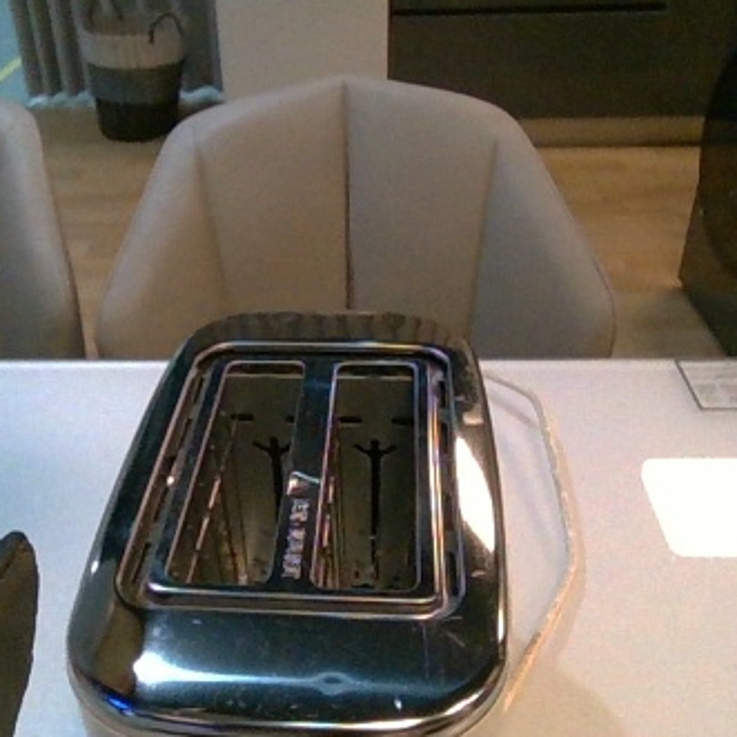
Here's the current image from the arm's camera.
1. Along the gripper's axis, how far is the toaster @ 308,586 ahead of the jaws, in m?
0.153 m.
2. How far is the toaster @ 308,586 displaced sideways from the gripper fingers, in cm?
Left: 1.5 cm.
